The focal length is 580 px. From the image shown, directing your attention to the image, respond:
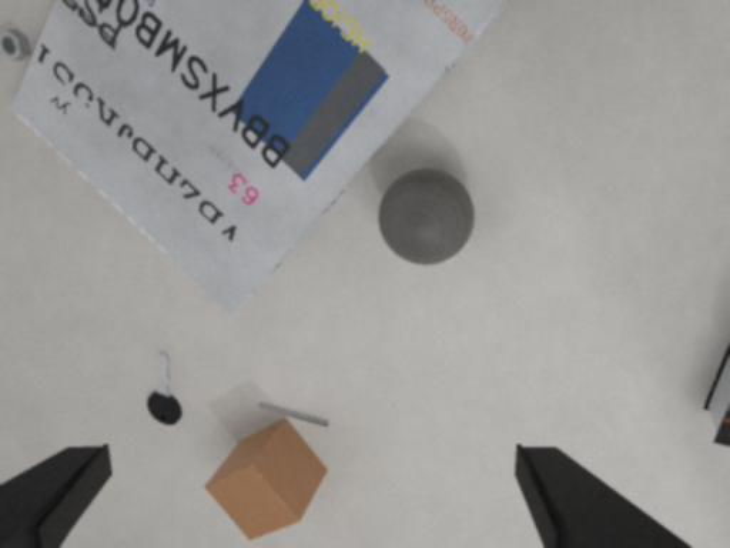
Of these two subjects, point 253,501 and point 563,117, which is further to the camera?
point 253,501

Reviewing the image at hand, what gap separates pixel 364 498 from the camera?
347 millimetres

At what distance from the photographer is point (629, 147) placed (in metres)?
0.226

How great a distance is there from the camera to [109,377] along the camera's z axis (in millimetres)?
377

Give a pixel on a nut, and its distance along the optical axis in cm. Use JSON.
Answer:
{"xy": [9, 46], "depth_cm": 29.6}

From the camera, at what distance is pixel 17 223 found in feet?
1.142

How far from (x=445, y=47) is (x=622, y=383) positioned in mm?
166

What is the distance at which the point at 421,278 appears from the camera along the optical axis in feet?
0.909

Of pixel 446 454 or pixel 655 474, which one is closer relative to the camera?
pixel 655 474

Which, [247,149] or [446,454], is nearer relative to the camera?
[247,149]

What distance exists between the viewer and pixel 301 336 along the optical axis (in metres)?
0.313

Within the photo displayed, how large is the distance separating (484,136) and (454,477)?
0.184 metres

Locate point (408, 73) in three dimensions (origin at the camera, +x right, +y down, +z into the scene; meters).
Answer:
(0.017, -0.080, 0.232)

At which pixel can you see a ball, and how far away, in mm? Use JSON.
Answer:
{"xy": [427, 216], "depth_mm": 223}

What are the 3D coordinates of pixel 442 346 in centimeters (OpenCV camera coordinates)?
(3.8, 3.5, 28.8)

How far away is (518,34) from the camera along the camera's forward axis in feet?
0.731

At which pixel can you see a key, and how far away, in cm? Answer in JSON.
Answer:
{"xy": [163, 397], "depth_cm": 36.3}

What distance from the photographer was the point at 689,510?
28.0 cm

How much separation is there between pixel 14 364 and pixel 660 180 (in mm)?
409

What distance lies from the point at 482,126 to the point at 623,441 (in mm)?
163

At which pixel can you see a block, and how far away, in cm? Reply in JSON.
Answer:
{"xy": [267, 480], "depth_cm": 30.8}
